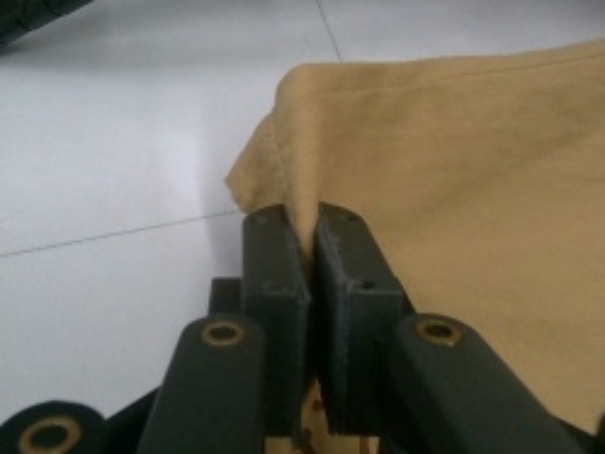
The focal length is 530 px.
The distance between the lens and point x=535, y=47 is 6.6 in.
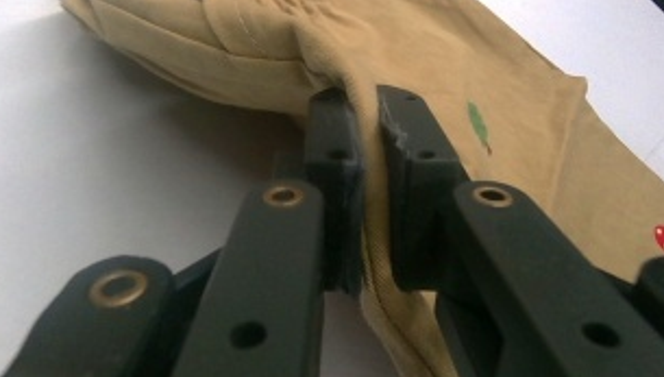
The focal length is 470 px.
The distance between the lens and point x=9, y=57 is 7.1 in.
